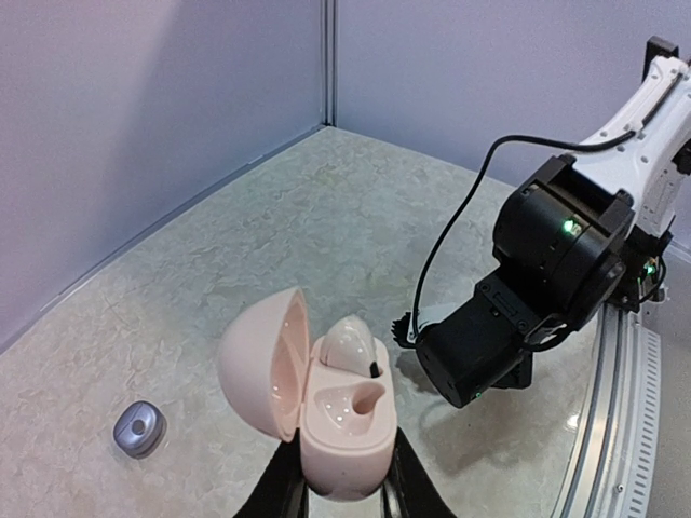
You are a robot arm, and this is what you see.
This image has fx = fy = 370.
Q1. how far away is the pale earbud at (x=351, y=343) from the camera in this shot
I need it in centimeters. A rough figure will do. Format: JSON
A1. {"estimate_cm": 9}

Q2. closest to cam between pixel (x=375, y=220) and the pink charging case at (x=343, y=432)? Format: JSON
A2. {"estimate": "pink charging case at (x=343, y=432)"}

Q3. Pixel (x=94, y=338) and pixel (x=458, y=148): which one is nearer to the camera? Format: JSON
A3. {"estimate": "pixel (x=94, y=338)"}

